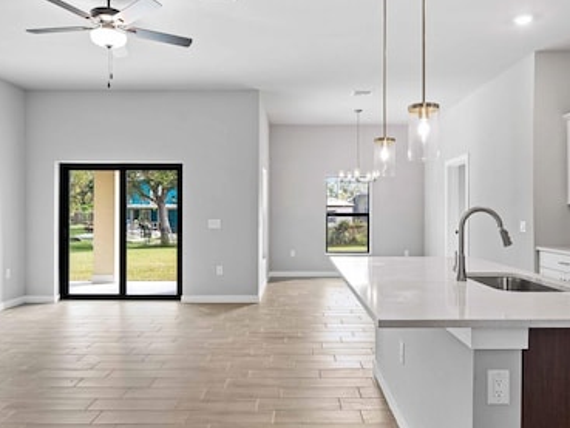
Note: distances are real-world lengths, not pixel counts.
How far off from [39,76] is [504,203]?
579cm

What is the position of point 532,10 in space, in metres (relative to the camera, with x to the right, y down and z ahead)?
(1.99, -1.64, 4.28)

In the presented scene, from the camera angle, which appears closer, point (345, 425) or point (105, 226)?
point (345, 425)

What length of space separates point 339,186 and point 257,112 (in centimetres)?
346

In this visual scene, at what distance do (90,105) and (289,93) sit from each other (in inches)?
108

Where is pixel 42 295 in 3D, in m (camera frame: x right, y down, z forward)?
(-3.31, 1.11, 7.48)

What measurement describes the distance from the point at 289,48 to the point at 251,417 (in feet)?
12.0

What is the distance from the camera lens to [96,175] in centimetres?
762

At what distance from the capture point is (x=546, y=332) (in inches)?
75.4

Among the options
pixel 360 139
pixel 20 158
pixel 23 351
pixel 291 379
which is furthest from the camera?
pixel 360 139

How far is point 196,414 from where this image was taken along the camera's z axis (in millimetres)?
3344

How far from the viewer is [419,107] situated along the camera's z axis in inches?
110

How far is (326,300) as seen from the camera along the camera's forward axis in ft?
24.8

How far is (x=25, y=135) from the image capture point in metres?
7.48

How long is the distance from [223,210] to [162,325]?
2.00 m

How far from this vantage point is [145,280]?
7646mm

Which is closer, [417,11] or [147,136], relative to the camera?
[417,11]

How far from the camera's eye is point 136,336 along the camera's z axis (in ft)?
17.8

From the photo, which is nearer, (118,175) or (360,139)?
(118,175)

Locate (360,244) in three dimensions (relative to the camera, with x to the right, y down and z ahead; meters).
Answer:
(1.48, 0.60, 10.52)

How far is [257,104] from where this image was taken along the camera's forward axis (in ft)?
24.3

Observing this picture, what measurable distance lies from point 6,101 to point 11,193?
1.20 metres

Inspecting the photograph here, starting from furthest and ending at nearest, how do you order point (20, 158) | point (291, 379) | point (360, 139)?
point (360, 139) > point (20, 158) > point (291, 379)
